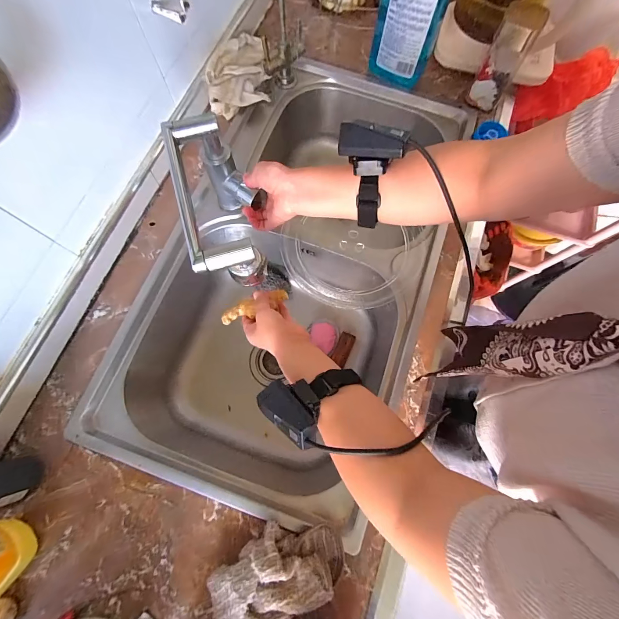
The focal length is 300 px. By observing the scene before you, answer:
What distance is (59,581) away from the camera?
0.376 m

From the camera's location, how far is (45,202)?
0.371 metres

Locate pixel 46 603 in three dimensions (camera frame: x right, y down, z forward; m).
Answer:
(-0.317, 0.354, 0.369)

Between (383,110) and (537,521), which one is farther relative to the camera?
(383,110)

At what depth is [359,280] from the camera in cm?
54.0

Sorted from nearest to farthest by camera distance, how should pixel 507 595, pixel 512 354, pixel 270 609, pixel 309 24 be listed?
pixel 507 595 < pixel 512 354 < pixel 270 609 < pixel 309 24

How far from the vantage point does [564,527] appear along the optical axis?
6.22 inches

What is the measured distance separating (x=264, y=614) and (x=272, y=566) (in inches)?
1.74

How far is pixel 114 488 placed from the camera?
0.410 meters

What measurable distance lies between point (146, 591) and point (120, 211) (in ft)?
1.721

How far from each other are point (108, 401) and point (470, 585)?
0.464 meters

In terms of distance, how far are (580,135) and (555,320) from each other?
5.40 inches

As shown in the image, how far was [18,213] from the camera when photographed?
0.346 meters

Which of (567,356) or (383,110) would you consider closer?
(567,356)

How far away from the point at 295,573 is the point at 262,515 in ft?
0.238

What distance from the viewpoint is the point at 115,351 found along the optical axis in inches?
17.96

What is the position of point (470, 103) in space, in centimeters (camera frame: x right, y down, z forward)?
(31.0, -39.6, 58.0)

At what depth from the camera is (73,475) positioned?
41.3 cm

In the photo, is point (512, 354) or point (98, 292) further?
point (98, 292)

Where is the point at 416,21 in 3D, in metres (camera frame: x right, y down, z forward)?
(0.177, -0.477, 0.500)

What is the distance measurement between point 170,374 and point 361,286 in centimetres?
38.3

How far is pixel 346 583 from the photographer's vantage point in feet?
1.286

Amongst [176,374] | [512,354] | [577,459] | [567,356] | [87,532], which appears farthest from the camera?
[176,374]
